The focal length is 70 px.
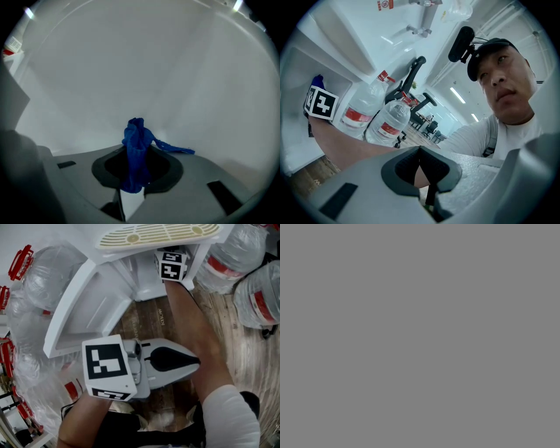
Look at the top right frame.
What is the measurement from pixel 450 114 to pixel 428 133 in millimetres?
2287

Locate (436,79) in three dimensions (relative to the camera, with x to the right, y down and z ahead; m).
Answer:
(0.934, -1.845, 3.457)

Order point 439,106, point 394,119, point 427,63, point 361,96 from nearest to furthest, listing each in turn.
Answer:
point 361,96 → point 394,119 → point 427,63 → point 439,106

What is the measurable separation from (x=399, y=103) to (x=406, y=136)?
105.6 cm

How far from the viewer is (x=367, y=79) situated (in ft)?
0.58

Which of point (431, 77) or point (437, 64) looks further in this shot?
point (431, 77)

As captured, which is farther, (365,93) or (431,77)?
(431,77)

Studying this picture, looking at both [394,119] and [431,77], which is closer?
[394,119]

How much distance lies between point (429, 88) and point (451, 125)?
312.0 cm

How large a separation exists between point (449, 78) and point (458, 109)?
2474 mm

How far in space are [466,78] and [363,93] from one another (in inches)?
173.92

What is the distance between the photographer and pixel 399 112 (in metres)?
0.48

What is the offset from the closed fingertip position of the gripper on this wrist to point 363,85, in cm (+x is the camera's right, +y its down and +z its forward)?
(-26.3, -17.0, 12.7)

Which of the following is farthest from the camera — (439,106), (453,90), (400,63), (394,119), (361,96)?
(439,106)

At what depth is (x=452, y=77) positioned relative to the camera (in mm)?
3566

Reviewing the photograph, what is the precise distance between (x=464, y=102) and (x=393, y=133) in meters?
4.34

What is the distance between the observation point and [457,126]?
461.5 centimetres

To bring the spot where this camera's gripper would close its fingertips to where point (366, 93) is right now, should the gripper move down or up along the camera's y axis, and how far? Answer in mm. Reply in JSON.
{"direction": "up", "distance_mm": 142}

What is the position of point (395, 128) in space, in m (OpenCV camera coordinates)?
(-0.190, 0.130, 0.485)

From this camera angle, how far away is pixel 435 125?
155.10 inches

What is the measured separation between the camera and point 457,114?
15.607 feet

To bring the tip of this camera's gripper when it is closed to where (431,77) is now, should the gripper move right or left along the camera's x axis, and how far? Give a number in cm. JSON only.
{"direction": "right", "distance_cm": 69.2}

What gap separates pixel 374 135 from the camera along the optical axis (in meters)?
0.44

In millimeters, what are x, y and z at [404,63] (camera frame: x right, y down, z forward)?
(-206, -639, 766)

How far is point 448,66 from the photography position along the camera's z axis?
2.27 meters

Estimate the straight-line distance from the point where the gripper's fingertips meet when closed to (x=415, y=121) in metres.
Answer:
0.72

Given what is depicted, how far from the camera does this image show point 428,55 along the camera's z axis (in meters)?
1.18
